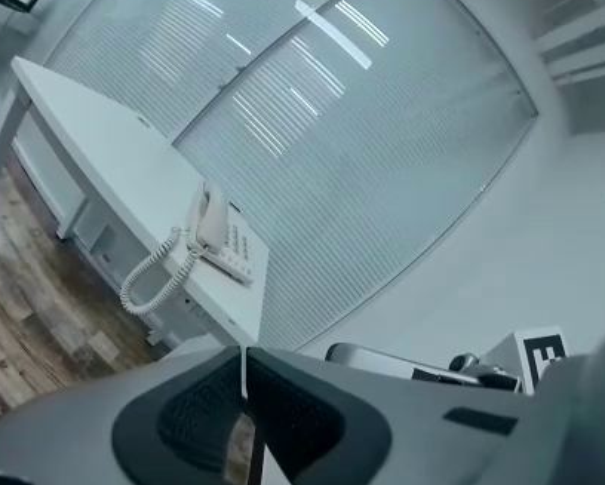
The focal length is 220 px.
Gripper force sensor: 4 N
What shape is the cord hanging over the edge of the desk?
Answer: It is coiled like a spring and hangs in a loop.
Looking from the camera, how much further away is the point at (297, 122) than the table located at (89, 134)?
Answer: 56.3 cm
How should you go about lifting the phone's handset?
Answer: Grip the handset around its middle and lift it gently, so that the cord doesn't pull the base off the desk.
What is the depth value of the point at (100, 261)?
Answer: 86.6 cm
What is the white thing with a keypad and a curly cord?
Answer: It is a corded desk telephone.
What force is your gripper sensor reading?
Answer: The gripper force sensor reads 4 N.
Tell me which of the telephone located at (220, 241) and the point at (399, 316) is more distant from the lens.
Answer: The point at (399, 316)
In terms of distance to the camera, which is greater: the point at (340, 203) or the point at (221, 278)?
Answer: The point at (340, 203)
